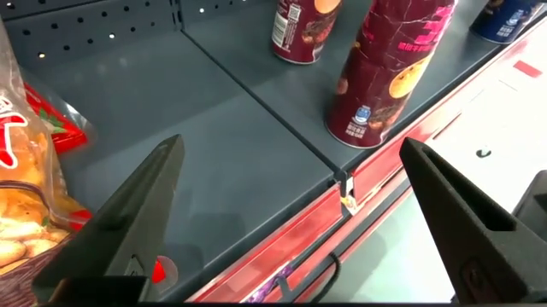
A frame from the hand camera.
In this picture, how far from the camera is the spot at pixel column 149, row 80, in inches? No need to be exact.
It's 12 inches away.
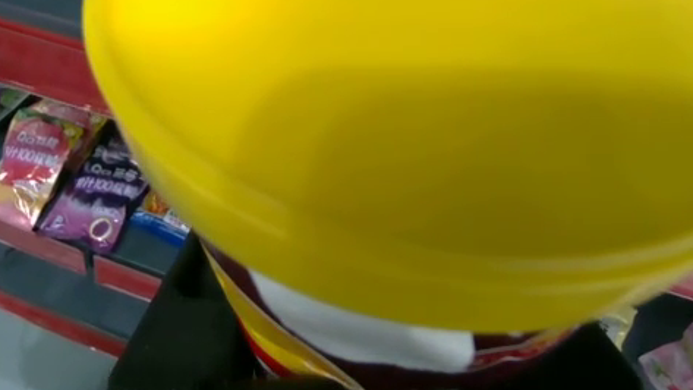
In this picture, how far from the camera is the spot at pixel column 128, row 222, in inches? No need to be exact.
It's 25 inches away.
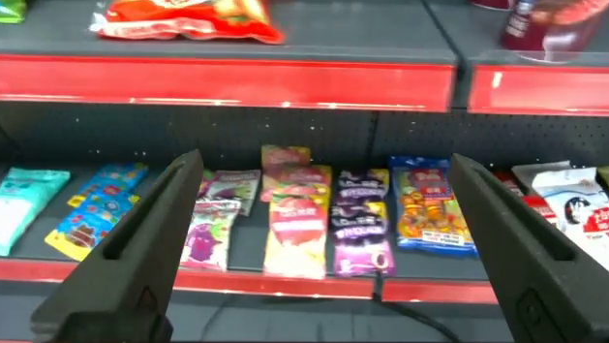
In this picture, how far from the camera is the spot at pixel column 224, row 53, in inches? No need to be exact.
It's 11 inches away.
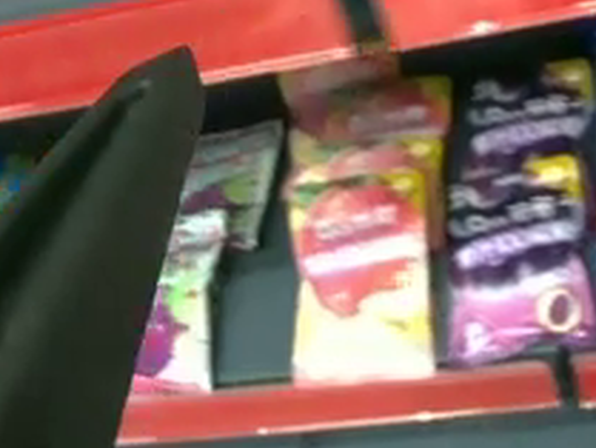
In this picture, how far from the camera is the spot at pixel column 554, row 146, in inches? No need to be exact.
It's 29 inches away.
